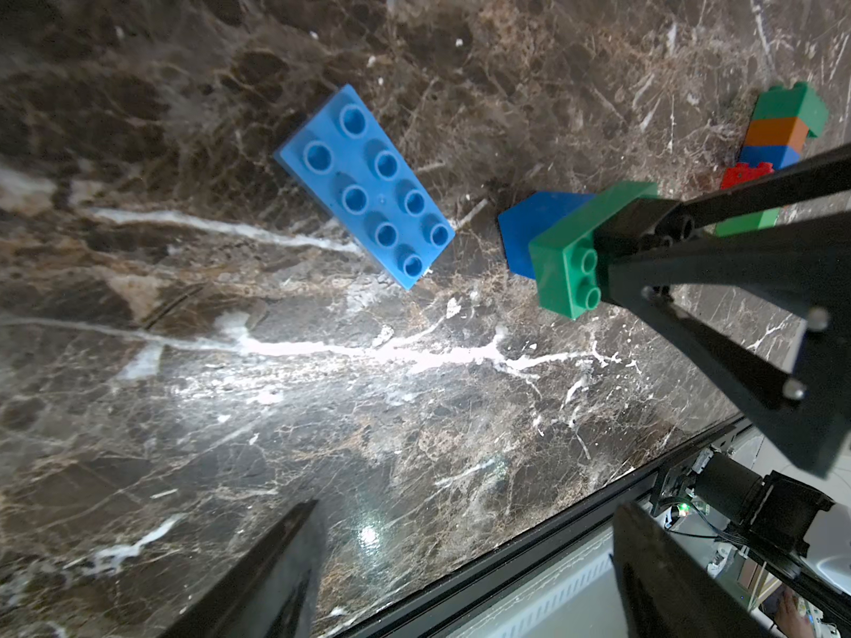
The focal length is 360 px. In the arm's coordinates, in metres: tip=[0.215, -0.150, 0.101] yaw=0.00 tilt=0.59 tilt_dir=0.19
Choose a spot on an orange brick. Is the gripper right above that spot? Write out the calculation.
Orange brick: at (783, 131)
Spot straight below the gripper: (355, 370)
Offset right in the image ≈ 0.343 m
Offset up in the image ≈ 0.111 m
Image right, in the arm's axes = (cos(yaw), sin(yaw)) = (cos(0.00), sin(0.00)) = (1.000, 0.000)
Image up, in the arm's axes = (-sin(yaw), cos(yaw)) = (0.000, 1.000)
Move = offset right × image right + offset up × image up = 0.343 × (1.000, 0.000) + 0.111 × (0.000, 1.000) = (0.343, 0.111) m
New position = tip + move = (0.215, -0.150) + (0.343, 0.111) = (0.558, -0.039) m
Length of the move = √(0.343² + 0.111²) = 0.361 m
Lined up (within 0.02 m)? 0.361 ≥ 0.02, so no
